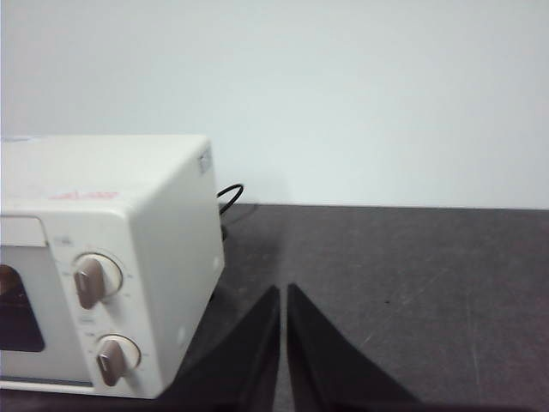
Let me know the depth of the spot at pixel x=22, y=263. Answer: 28.9 cm
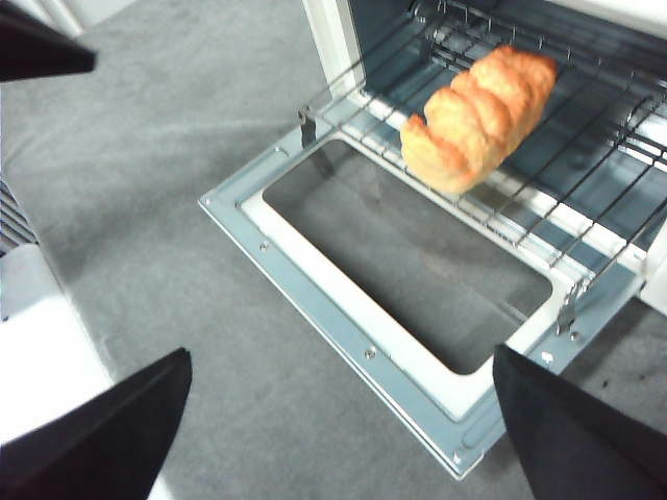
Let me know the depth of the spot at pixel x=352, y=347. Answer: 30.0 cm
